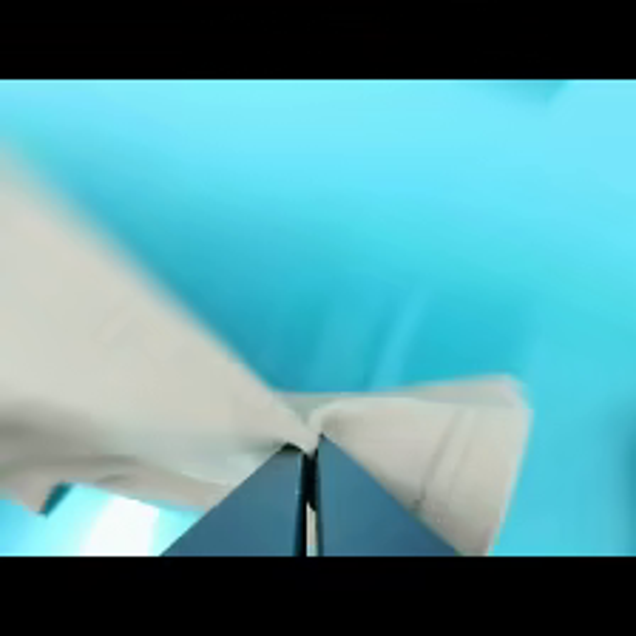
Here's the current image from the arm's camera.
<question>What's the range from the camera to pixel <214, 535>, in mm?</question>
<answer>That's 111 millimeters.</answer>
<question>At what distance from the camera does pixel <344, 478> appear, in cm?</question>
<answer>I'd estimate 13.6 centimeters.</answer>
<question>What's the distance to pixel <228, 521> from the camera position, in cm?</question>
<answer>11.6 centimeters or so.</answer>
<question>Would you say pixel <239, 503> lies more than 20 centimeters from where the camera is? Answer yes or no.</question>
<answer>no</answer>
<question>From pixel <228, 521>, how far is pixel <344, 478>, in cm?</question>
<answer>My estimate is 3.1 centimeters.</answer>
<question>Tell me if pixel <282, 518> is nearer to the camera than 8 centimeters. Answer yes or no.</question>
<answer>no</answer>
